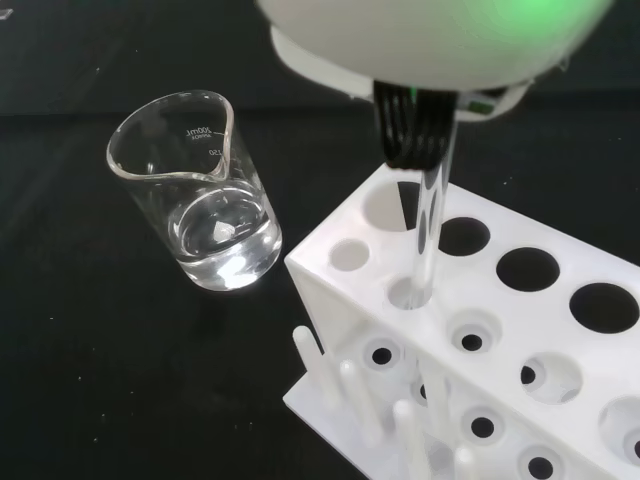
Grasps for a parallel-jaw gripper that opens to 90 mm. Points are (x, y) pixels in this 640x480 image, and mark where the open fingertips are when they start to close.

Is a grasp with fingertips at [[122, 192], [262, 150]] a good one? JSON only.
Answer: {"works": true}

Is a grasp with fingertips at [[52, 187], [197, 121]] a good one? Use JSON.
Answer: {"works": false, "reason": "slips"}

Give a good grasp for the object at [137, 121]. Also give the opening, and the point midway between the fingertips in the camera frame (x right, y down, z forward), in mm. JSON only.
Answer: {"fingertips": [[115, 213], [266, 137]], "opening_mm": 90, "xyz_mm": [-71, -36, 331]}

